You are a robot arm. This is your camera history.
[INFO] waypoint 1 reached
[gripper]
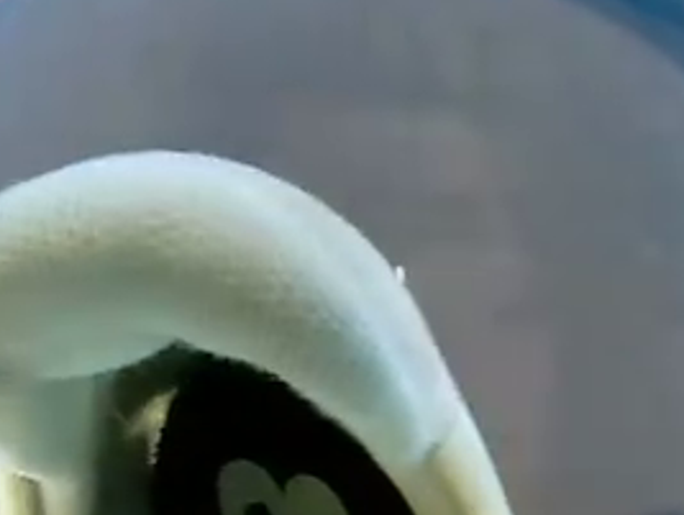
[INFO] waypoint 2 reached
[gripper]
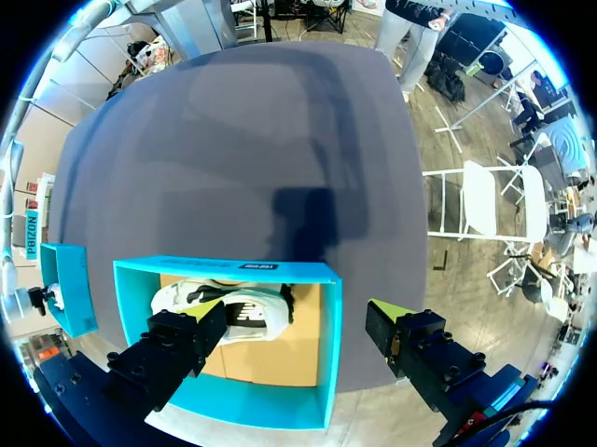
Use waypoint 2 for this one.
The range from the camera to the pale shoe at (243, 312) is 30.8cm.
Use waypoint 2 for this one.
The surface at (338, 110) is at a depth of 38.4cm.
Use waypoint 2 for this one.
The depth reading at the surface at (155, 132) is 38.7cm.
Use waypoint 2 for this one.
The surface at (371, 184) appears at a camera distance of 37.3cm.
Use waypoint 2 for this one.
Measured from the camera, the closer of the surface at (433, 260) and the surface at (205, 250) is the surface at (205, 250).
